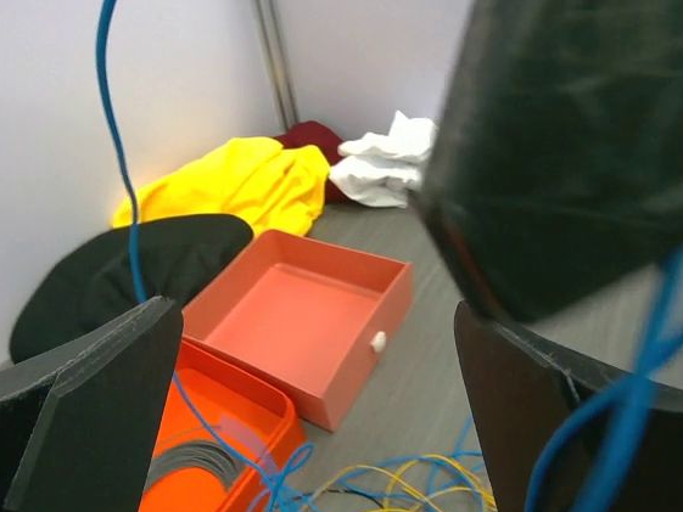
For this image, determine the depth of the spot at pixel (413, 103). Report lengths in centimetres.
75cm
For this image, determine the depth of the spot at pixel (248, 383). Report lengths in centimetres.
45cm
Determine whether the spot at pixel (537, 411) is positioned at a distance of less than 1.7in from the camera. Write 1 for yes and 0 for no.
0
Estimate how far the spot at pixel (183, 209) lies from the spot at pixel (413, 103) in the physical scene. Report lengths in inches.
15in
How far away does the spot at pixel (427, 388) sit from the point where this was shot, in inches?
18in
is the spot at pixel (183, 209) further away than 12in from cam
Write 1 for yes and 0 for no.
1
